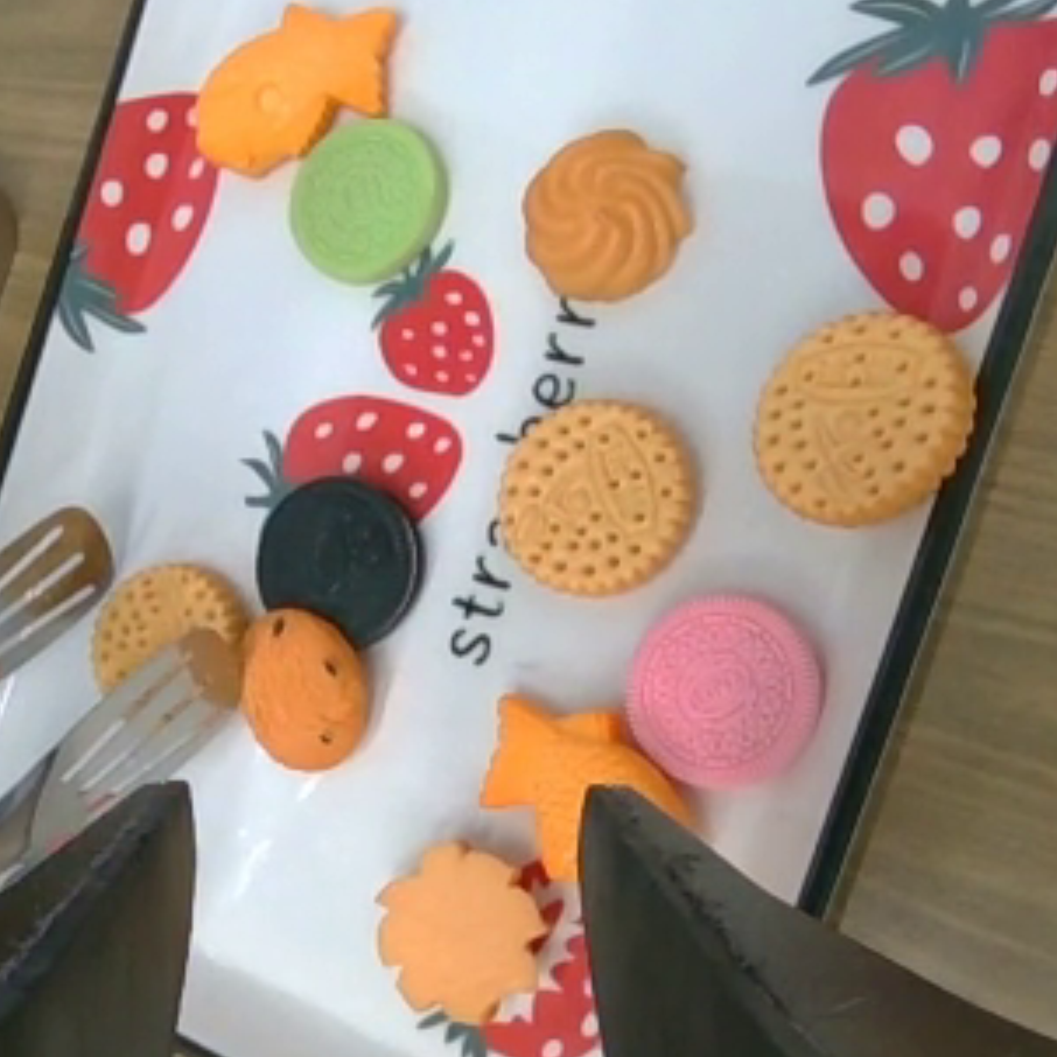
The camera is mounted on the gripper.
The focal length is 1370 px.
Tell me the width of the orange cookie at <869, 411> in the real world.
Approx. 4.8 cm
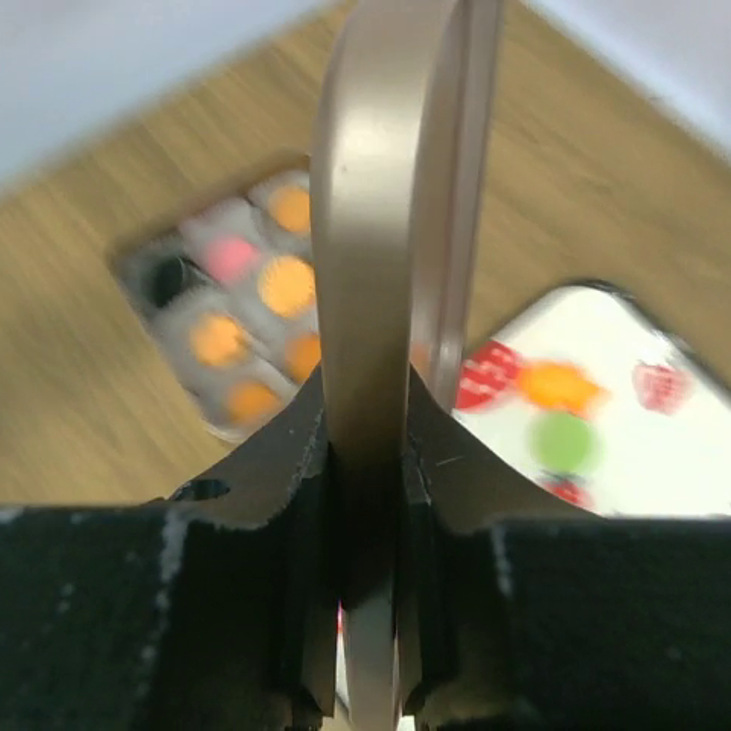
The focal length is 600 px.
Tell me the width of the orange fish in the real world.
Approx. 3.8 cm
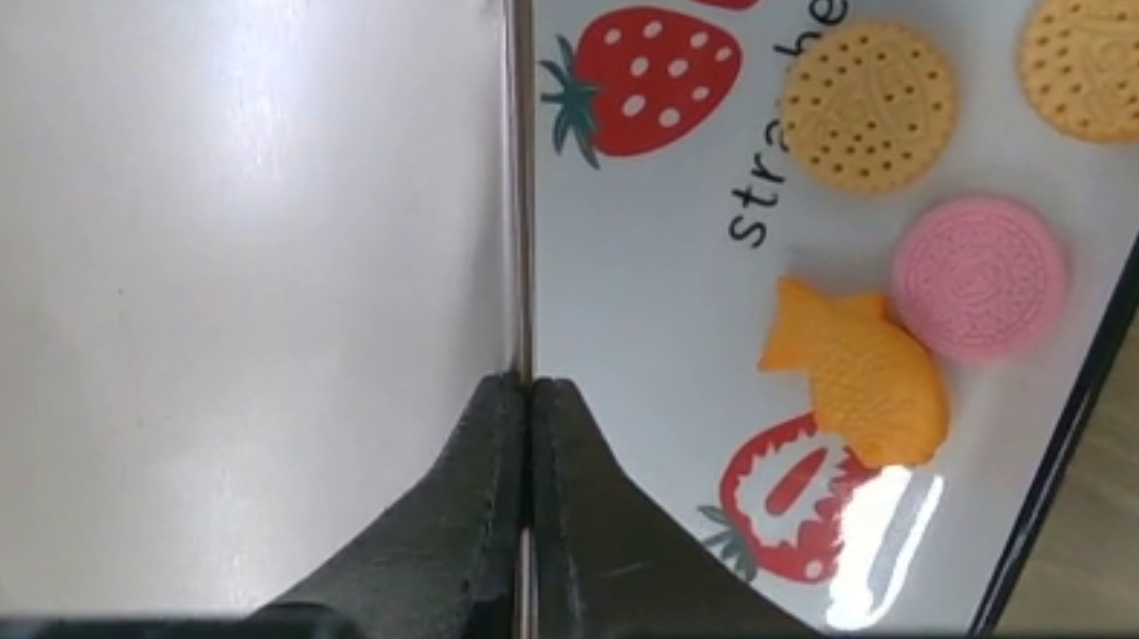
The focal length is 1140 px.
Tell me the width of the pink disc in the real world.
Approx. 4.3 cm
